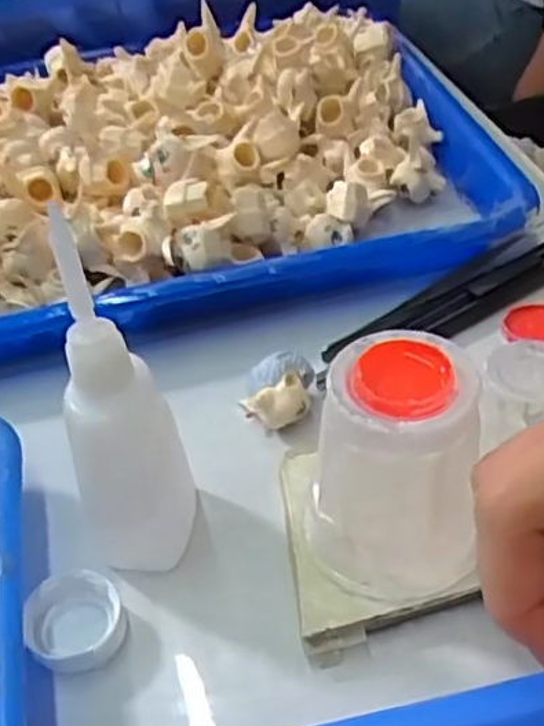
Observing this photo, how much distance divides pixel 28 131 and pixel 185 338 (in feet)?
0.45

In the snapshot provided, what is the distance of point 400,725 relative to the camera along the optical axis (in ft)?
0.58

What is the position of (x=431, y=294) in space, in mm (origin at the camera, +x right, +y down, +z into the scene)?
(66, -25, 338)

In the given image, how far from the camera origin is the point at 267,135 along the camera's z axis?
15.10 inches

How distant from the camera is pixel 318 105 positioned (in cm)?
40.0

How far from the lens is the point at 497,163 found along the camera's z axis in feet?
1.21

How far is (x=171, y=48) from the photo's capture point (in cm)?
44.7

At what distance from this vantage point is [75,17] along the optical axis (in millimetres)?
495

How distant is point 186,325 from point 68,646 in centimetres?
15.7

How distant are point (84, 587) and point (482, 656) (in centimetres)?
12.4

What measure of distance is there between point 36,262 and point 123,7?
0.23 meters

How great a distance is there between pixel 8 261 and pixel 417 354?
0.19 m

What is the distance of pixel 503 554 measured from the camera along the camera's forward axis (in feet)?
0.55

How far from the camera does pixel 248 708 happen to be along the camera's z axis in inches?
8.28

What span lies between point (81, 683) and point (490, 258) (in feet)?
0.81

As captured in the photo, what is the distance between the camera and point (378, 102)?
42.5 centimetres

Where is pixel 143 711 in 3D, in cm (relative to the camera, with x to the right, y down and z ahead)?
(-3.7, 10.1, 21.3)

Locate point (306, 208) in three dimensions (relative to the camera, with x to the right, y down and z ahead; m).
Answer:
(0.015, -0.063, 0.365)
